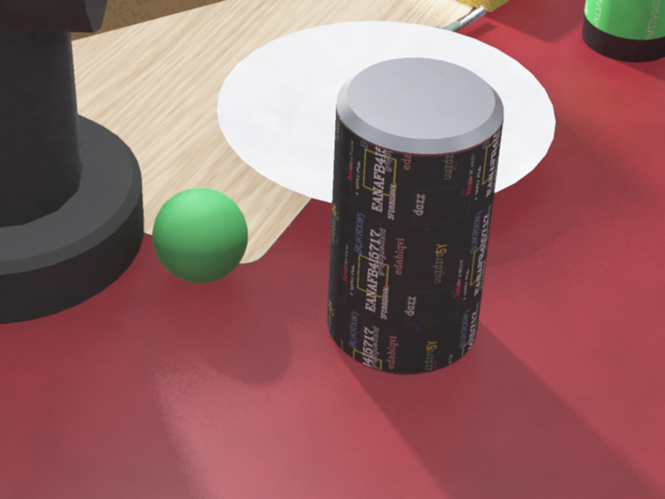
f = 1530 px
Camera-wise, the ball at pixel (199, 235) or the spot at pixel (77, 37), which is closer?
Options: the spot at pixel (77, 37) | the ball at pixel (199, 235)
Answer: the ball at pixel (199, 235)
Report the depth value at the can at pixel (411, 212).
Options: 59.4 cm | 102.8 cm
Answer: 59.4 cm
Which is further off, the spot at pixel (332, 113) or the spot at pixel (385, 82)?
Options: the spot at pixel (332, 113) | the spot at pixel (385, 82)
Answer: the spot at pixel (332, 113)
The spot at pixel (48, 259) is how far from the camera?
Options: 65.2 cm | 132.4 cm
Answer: 65.2 cm
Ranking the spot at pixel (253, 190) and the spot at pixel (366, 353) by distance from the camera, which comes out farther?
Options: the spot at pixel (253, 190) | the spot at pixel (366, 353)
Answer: the spot at pixel (253, 190)
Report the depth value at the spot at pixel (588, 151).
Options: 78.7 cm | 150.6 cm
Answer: 78.7 cm
